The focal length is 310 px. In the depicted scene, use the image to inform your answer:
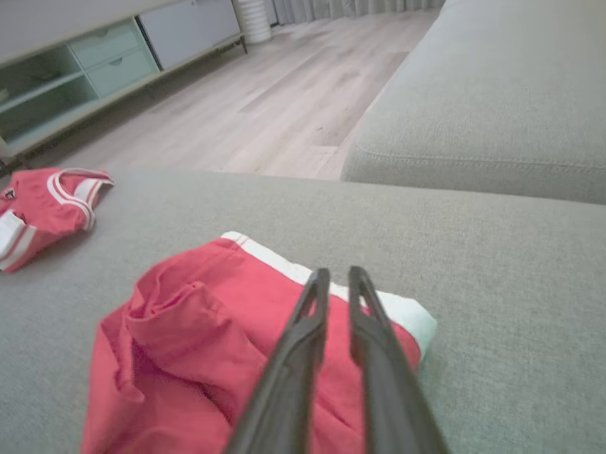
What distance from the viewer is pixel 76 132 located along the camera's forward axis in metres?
2.123

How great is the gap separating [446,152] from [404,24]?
266.6cm

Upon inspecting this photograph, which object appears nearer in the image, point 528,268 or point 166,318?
point 166,318

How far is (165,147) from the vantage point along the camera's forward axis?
5.285 ft

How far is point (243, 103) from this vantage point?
185.1 centimetres

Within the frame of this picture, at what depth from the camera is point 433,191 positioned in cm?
33.1

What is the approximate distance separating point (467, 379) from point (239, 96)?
2.067 meters

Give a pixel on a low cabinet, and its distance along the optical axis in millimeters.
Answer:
(88, 69), 1824 millimeters

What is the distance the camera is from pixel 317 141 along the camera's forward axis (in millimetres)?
1299

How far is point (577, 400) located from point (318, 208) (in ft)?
0.828

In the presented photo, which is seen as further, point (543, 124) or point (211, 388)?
point (543, 124)

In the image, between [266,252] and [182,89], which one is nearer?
[266,252]

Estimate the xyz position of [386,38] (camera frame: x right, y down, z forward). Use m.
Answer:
(0.611, -1.384, 2.318)

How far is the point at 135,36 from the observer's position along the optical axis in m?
2.010

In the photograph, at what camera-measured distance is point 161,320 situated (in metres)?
0.137

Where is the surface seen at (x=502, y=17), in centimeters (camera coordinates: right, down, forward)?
(51.1, -54.1, 77.5)

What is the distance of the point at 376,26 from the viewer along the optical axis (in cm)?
269.6

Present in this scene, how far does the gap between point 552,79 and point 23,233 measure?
2.378 ft
